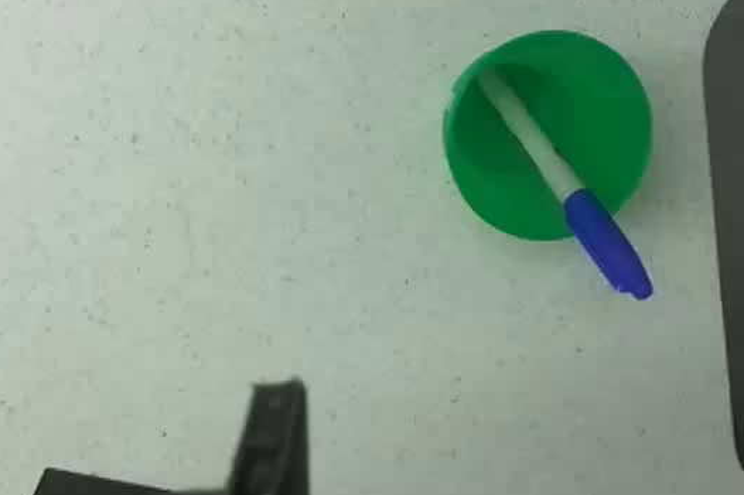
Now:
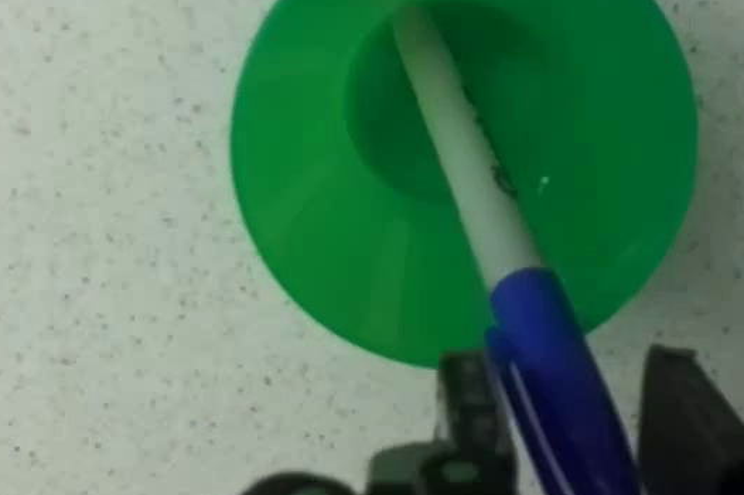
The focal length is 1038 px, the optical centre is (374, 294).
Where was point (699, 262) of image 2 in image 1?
[640, 197]
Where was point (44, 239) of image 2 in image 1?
[279, 208]
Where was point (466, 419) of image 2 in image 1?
on the gripper
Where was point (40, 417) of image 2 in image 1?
[274, 315]
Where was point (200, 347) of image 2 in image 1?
[368, 265]
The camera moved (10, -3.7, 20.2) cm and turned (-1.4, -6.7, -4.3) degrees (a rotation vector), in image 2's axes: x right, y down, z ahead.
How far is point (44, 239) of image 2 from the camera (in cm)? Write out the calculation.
Match in image 1: (279, 208)
Lens distortion: small
Corrected for the turn = (279, 208) rotated by (1.4, 6.7, 4.3) degrees = (408, 180)
Disparity in x = 408 - 44 = 364 px
Pixels from centre = 408 - 374 = 34 px
Depth = (focal length * move right - pixels from centre * move ahead) / disparity = (1038 * 10 - 34 * 20.2) / 364 = (10380 - 686.8) / 364 = 9693.2 / 364 = 26.6 cm
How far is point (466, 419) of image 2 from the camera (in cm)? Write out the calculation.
Match in image 1: it moves with the camera, so can't triangulate
Depth by eye ≈ 14.3 cm
